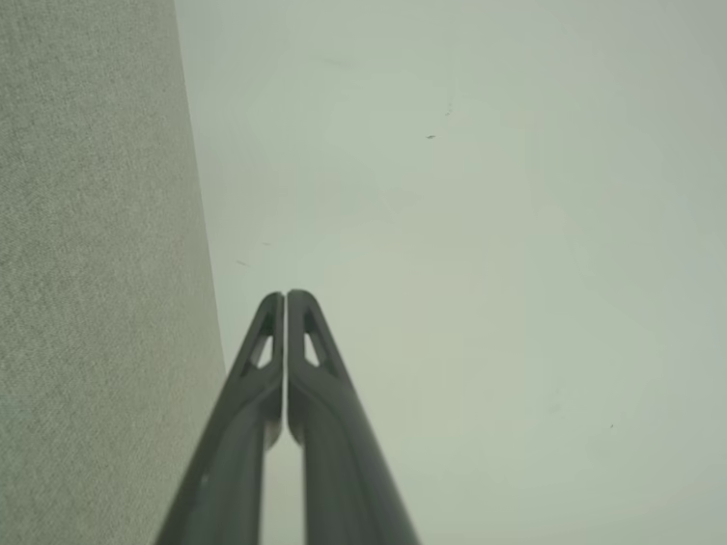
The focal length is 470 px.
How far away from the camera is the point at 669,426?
0.821 meters

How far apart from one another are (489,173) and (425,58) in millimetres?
163

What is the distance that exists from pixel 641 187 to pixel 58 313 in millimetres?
680

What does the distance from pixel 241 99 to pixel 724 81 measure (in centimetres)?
54.1

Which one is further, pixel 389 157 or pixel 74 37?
pixel 389 157

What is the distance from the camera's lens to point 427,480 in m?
0.824

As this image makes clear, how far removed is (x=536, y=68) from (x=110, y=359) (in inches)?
21.98

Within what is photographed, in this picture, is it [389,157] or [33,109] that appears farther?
[389,157]

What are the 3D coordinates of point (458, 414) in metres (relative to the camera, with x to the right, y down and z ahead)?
(0.151, 0.228, 0.775)

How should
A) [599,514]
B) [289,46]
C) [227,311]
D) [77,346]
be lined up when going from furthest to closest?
1. [599,514]
2. [227,311]
3. [289,46]
4. [77,346]

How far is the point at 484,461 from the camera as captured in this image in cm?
81.8

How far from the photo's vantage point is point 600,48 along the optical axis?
584mm

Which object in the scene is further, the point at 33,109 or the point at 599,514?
the point at 599,514

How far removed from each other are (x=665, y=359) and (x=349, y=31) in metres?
0.660

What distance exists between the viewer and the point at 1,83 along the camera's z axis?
0.179 m

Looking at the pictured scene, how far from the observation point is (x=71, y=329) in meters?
0.228

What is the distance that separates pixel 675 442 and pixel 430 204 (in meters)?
0.604

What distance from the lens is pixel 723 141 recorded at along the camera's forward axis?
0.601m

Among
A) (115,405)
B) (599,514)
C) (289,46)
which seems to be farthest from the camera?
(599,514)

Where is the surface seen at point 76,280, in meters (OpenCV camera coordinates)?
(-0.157, 0.004, 0.234)

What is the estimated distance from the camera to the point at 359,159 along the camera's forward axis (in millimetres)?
601

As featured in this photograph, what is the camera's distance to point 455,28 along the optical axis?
557 millimetres

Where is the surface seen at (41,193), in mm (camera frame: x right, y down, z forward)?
(-155, -40, 205)
